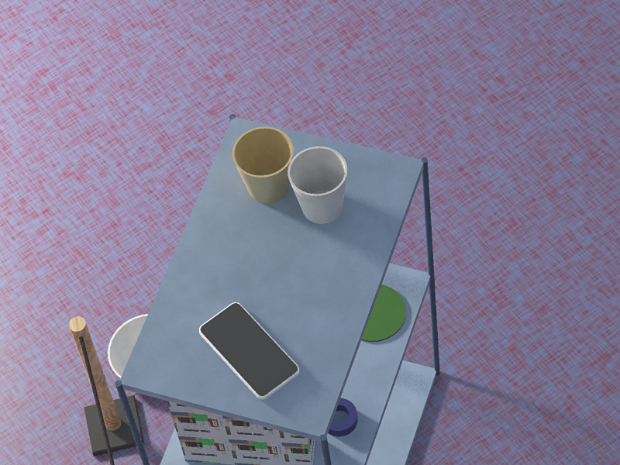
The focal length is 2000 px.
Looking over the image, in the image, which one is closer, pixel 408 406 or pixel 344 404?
pixel 344 404

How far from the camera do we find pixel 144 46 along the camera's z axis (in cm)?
386.7

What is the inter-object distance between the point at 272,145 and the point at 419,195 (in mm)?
813

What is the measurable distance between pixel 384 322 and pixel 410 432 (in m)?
0.322

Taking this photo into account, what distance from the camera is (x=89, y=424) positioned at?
3417mm

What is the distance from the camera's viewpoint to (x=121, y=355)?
11.430 ft

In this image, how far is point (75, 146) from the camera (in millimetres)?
3753

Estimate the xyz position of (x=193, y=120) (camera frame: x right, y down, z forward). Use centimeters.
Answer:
(-21.9, -21.1, 376.2)

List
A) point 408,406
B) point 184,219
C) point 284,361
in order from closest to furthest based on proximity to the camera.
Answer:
point 284,361 < point 408,406 < point 184,219

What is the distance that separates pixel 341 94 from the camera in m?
3.766

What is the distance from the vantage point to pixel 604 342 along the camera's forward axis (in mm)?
3436

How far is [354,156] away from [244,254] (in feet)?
0.737

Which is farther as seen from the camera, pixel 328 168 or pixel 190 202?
pixel 190 202

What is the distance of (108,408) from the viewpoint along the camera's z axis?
10.959 feet

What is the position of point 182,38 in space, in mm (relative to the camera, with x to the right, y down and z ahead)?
(-247, -375, 3869)

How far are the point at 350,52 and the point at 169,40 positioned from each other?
13.95 inches

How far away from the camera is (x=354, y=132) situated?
12.191 ft
